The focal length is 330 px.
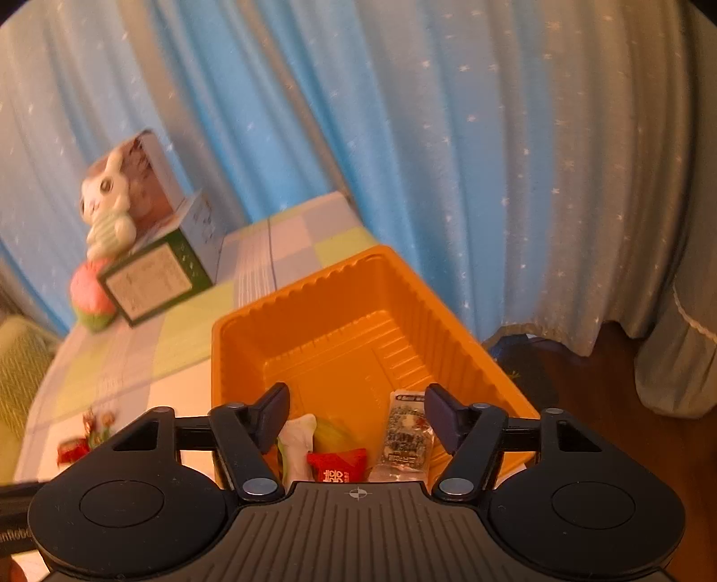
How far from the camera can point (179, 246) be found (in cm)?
50.1

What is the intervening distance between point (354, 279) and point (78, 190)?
94.4 centimetres

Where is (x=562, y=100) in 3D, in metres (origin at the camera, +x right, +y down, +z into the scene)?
(0.495, -0.505, 0.580)

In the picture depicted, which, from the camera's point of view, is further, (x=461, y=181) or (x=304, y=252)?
(x=461, y=181)

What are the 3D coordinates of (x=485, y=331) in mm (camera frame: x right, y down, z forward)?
(445, 73, 1111)

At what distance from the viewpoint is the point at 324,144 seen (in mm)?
650

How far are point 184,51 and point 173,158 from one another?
266 mm

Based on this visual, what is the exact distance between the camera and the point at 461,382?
251mm

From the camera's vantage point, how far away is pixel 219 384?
282 millimetres

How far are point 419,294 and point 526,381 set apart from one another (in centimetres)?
96.9

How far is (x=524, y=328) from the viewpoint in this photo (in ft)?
3.694

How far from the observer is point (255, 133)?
0.721 meters

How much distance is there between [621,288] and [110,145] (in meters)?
1.704

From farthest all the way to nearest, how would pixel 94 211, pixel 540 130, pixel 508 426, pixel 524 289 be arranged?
pixel 524 289
pixel 540 130
pixel 94 211
pixel 508 426

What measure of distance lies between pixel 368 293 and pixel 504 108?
2.042 feet

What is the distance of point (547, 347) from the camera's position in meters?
1.121

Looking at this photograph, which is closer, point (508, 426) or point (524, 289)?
point (508, 426)

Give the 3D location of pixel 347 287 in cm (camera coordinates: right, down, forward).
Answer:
(-1.0, -2.5, 37.4)

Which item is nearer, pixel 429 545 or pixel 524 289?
pixel 429 545

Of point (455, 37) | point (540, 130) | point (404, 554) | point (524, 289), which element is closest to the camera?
point (404, 554)

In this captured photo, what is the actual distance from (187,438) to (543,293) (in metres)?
1.151

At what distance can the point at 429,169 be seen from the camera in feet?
2.388

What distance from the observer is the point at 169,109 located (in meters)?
0.561
